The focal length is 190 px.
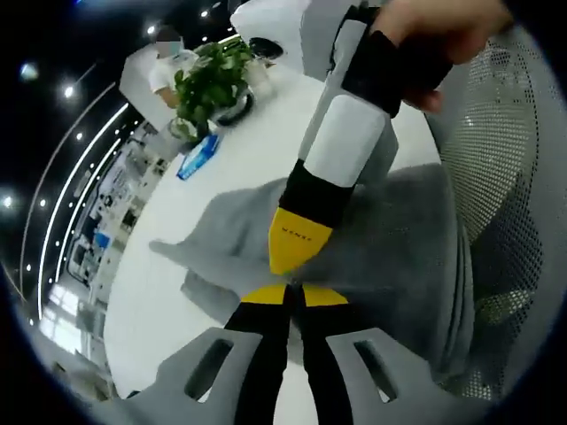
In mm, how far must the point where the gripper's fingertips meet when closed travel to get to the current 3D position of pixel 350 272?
48

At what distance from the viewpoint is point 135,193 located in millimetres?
1938

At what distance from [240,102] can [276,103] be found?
137 mm

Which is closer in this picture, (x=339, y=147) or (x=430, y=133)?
(x=339, y=147)

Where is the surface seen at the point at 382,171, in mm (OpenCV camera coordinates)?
(44, -17, 82)

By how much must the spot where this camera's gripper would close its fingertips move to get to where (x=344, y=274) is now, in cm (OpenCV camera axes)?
(4.3, 0.0, 0.8)

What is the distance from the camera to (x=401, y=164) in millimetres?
176

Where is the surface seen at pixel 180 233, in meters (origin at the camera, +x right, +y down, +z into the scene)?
(-0.246, 0.059, 0.363)

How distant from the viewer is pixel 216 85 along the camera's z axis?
17.42 inches

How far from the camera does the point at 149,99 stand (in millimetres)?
2431

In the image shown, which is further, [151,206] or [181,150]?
[151,206]

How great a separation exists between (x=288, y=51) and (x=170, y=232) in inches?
18.15

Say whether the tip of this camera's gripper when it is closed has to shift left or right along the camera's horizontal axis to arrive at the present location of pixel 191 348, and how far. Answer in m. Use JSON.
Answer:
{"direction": "left", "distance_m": 0.033}

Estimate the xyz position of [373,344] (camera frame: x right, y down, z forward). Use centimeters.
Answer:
(3.0, 5.0, 5.0)

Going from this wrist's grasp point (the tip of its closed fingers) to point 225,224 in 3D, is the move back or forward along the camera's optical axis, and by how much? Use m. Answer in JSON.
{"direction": "forward", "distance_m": 0.122}

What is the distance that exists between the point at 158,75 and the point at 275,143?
158.0 centimetres

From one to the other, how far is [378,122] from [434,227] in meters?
0.12

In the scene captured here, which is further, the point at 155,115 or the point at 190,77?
the point at 155,115

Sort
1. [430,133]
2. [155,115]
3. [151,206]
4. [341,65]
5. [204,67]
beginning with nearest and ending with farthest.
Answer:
[341,65] → [430,133] → [204,67] → [151,206] → [155,115]

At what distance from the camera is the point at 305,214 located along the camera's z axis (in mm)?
82

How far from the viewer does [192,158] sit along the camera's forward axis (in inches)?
20.74

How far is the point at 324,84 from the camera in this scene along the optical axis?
41.6 centimetres

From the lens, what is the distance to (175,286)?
0.27m

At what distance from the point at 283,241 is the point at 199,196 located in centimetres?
37.7

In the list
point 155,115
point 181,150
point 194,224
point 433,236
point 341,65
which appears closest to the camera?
point 341,65

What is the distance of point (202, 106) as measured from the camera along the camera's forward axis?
482 millimetres

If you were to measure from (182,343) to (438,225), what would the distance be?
34.3 cm
